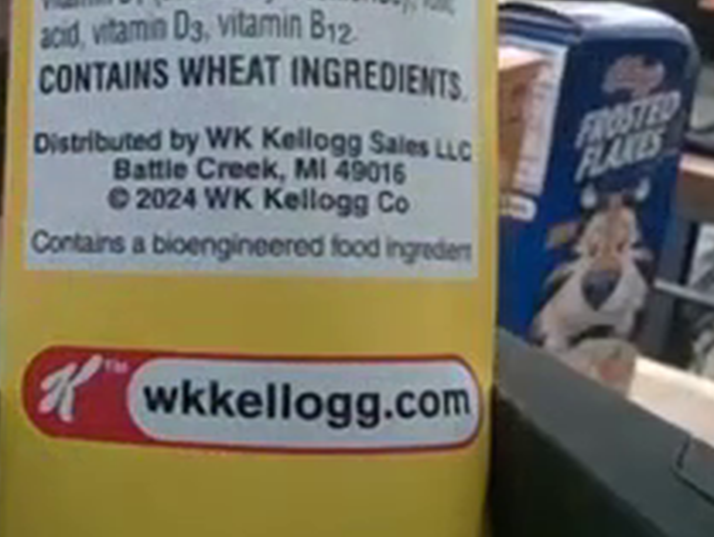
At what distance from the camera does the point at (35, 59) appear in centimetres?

approximately 7.9 cm

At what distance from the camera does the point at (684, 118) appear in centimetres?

approximately 36.5 cm

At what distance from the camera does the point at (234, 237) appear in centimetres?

approximately 7.8 cm

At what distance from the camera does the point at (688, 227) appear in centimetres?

approximately 174.5 cm

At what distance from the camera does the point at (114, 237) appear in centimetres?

approximately 7.7 cm

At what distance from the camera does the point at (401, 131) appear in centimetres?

approximately 8.2 cm

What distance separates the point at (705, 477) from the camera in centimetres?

approximately 7.6 cm

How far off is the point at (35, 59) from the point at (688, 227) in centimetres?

approximately 173.8 cm

